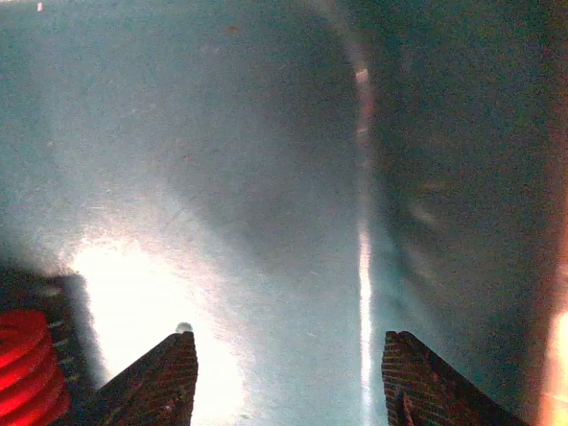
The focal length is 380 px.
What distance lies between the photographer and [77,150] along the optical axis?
113 mm

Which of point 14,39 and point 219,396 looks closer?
point 14,39

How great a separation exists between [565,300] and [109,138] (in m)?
0.162

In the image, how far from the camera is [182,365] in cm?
8.4

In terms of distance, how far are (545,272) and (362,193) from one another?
0.253 feet

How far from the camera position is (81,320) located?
5.01 inches

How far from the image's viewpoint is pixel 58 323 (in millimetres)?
127

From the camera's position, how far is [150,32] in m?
0.106

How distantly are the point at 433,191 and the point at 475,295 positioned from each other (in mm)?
45

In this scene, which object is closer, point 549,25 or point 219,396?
point 549,25

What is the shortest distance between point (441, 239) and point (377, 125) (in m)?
0.046

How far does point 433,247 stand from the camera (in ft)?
0.427

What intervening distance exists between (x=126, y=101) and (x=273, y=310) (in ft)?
0.271

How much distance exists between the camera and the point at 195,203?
0.120m

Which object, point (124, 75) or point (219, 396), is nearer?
point (124, 75)

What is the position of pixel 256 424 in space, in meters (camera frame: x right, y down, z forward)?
(-0.011, 0.083, 0.145)

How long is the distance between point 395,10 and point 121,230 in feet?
0.352

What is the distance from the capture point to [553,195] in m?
0.128

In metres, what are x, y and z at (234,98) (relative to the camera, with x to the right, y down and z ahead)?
(-0.015, -0.034, 0.112)

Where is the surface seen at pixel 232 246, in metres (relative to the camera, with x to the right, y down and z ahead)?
(-0.017, 0.011, 0.125)

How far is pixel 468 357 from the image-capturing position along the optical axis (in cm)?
14.4
